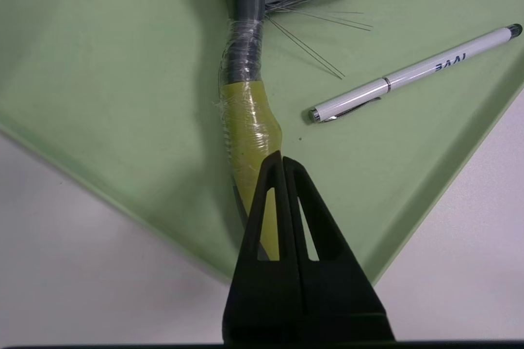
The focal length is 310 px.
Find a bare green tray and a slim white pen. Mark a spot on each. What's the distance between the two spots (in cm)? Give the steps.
Bare green tray: at (84, 73), depth ≈ 16.1 cm
Slim white pen: at (327, 112), depth ≈ 17.3 cm
Offset across the image ≈ 13.0 cm
Depth offset = 17.3 - 16.1 = 1.2 cm
Distance = sqrt(offset across the image^2 + depth offset^2) = sqrt(13.0^2 + 1.2^2) = 13.1 cm
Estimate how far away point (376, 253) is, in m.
0.192
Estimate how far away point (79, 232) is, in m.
0.172
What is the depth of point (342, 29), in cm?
17.5
